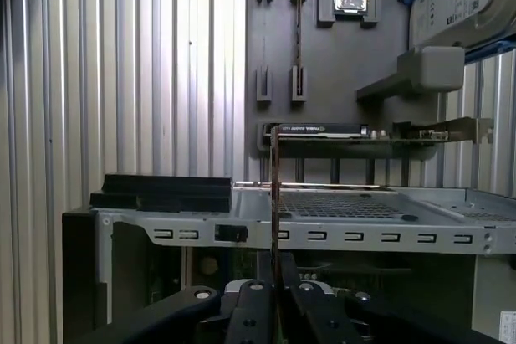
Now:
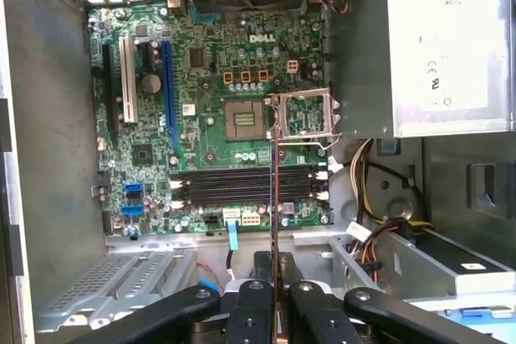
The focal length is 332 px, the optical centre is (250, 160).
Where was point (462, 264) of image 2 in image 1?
out of view
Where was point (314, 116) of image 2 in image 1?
hidden
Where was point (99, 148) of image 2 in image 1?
hidden
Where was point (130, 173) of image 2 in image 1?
hidden
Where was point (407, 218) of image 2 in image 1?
out of view
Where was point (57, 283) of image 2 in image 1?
out of view
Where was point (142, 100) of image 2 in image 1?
[197, 277]
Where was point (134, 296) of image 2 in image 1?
out of view
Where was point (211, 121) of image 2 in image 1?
hidden
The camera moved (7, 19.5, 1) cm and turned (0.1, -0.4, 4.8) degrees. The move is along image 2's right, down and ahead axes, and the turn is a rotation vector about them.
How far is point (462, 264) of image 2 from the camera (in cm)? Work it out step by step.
Match in image 1: out of view, so can't triangulate
Depth by eye ≈ 23.0 cm
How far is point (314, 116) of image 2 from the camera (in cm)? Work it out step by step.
Match in image 1: hidden, so can't triangulate
Depth by eye ≈ 34.9 cm
